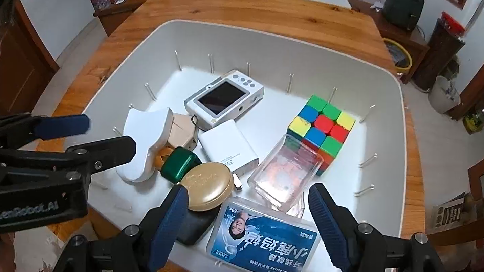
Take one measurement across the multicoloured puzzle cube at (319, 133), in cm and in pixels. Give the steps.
True span ≈ 5.3 cm
Edges: (296, 116), (340, 150)
Span in the image = √((340 - 296)² + (150 - 116)²) = 56 px
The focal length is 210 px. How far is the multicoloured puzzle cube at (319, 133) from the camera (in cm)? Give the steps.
Depth = focal length × true span / span in the image = 210 × 5.3 / 56 = 19.9 cm
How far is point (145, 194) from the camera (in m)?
0.210
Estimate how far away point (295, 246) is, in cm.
14.7
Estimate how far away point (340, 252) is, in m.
0.068
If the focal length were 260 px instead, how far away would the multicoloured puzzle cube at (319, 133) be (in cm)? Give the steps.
Depth = focal length × true span / span in the image = 260 × 5.3 / 56 = 24.6 cm
